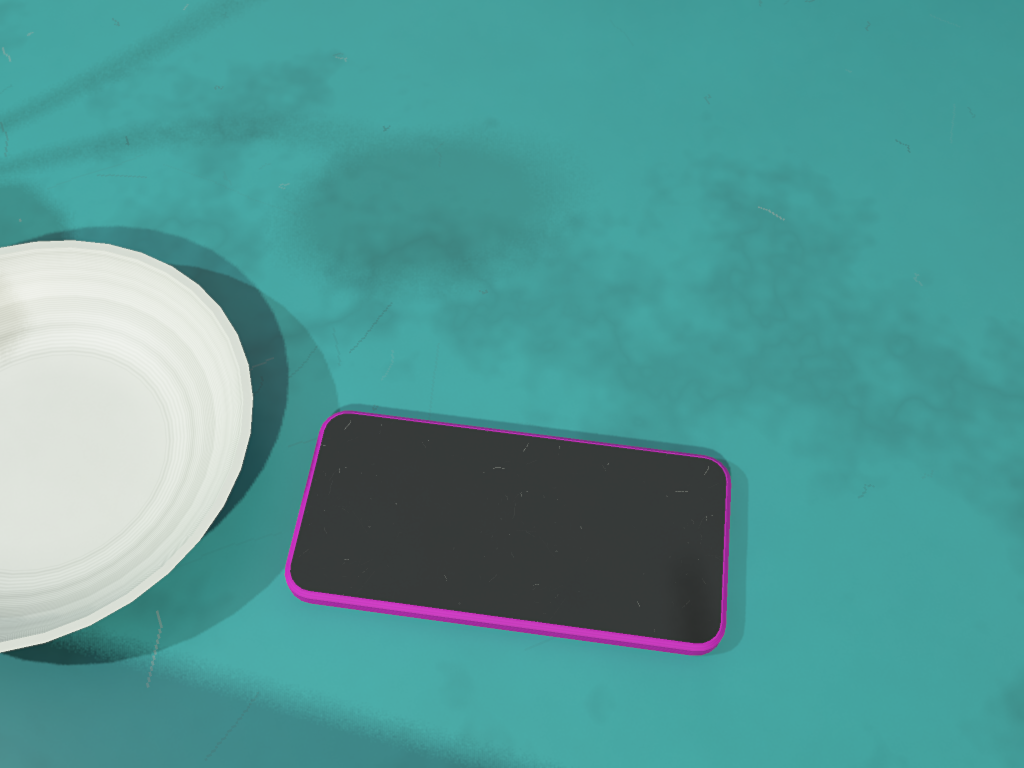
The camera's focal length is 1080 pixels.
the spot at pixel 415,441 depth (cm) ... 37.1
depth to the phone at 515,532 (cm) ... 35.5
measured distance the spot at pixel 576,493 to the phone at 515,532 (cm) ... 2.5
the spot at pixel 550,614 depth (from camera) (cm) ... 34.1
